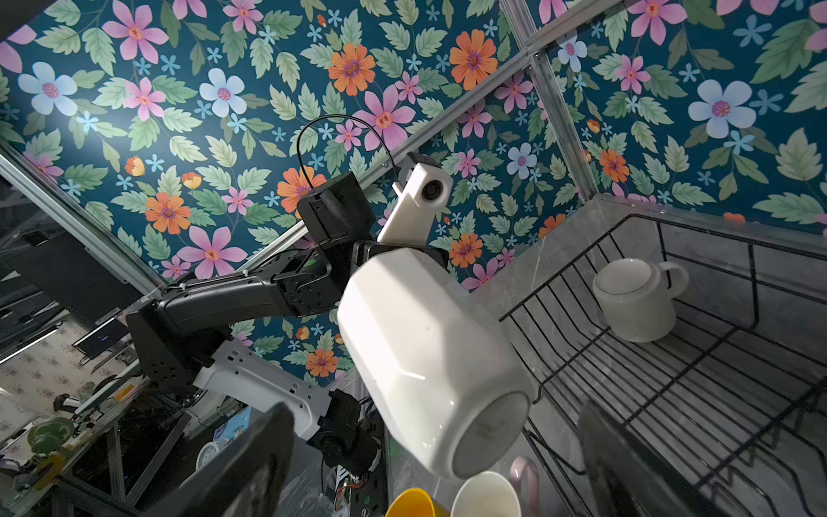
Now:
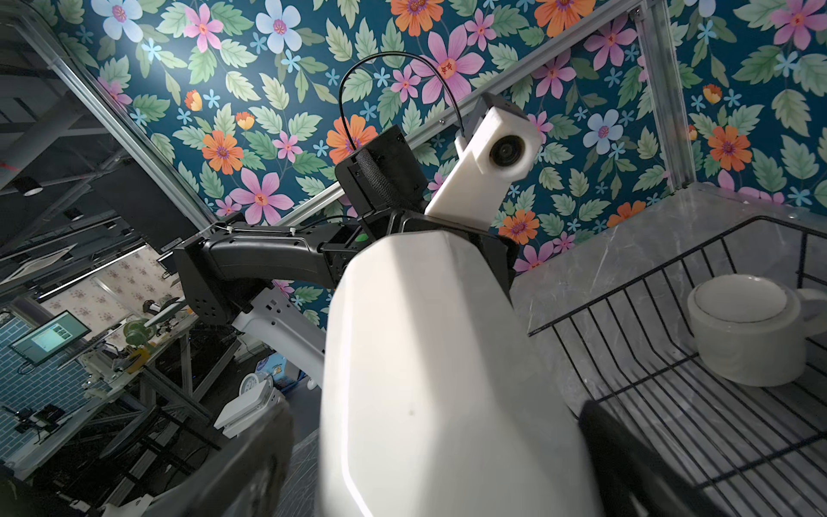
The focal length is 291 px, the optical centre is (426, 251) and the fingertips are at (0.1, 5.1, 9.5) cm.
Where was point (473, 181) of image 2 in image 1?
[412, 212]
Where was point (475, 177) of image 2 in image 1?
[413, 210]
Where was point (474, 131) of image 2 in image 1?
[406, 178]
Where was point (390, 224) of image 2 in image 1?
[354, 252]
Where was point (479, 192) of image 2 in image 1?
[417, 220]
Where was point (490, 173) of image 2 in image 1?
[423, 206]
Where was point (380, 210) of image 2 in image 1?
[336, 239]
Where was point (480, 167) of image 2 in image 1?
[416, 202]
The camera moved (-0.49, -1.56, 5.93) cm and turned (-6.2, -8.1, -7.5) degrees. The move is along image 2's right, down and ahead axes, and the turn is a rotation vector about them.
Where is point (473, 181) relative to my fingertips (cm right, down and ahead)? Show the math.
In image 1: (412, 212)
Lens distortion: small, but non-square pixels can throw off triangulation
Estimated depth ≈ 18.5 cm
Right of the camera ≈ 3.0 cm
Down from the camera ≈ -4.2 cm
From the fingertips = (right, down, depth) - fingertips = (3.0, -4.2, 18.5) - (0.1, 5.1, 9.5) = (2.9, -9.3, 9.0) cm
Between the fingers? no
